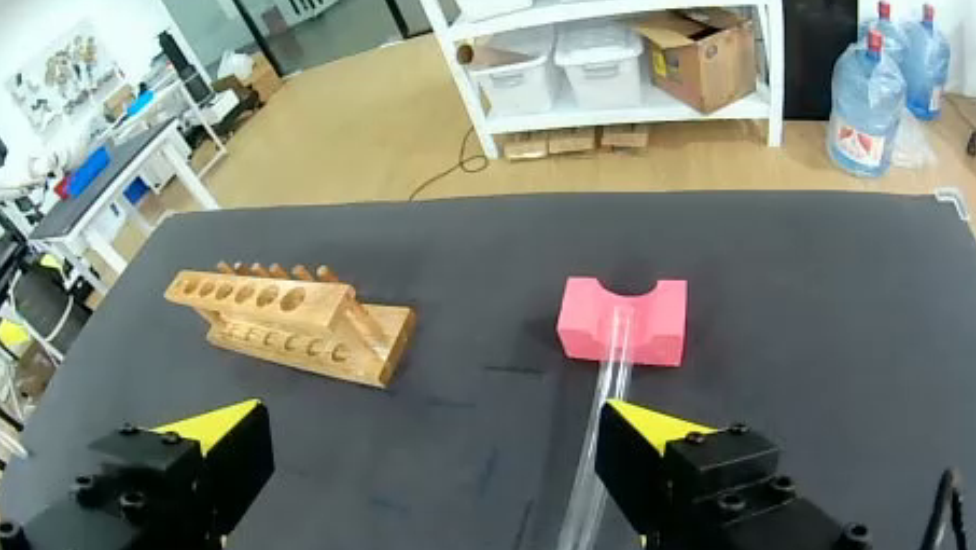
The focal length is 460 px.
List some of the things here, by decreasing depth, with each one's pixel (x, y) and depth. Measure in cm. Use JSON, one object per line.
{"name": "cardboard box", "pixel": [567, 139], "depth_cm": 167.9}
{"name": "white plastic storage bin", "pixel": [528, 87], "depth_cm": 155.8}
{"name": "cardboard box", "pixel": [632, 136], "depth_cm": 153.2}
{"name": "white metal shelf", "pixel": [656, 106], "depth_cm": 141.1}
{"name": "white plastic storage bin", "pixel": [600, 63], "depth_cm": 136.2}
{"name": "cardboard box", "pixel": [703, 59], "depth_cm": 116.5}
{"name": "wooden test tube rack", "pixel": [296, 318], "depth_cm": 29.8}
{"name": "pink foam block", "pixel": [584, 318], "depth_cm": 27.2}

